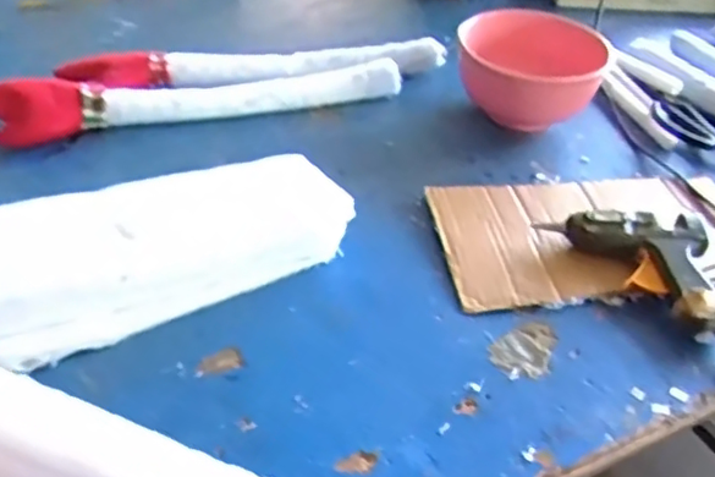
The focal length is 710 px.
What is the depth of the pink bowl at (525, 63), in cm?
72.7
